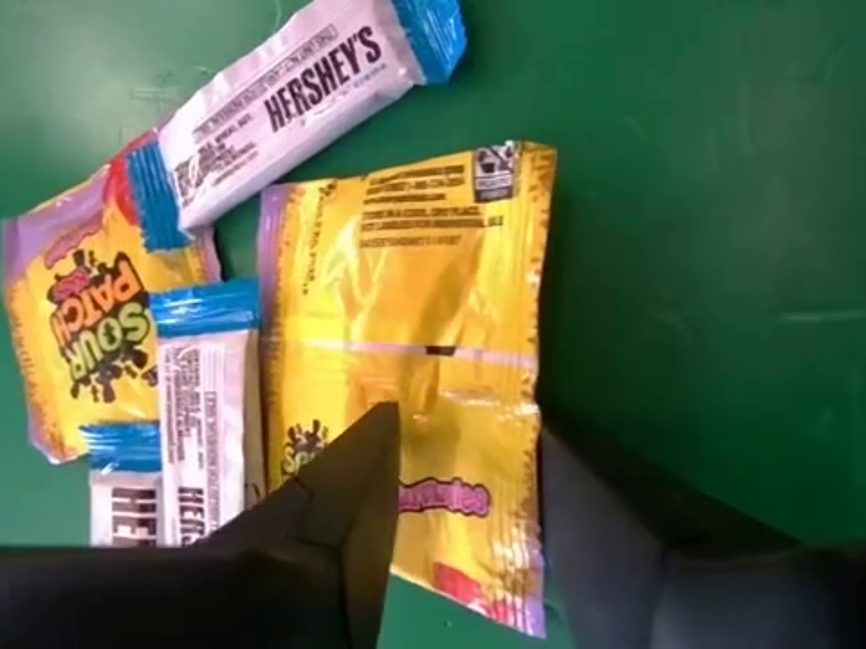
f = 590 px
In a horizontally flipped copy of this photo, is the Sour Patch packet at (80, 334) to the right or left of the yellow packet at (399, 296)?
Right
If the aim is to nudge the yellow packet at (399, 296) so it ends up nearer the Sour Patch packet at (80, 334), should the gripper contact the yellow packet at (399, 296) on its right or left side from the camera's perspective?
Right
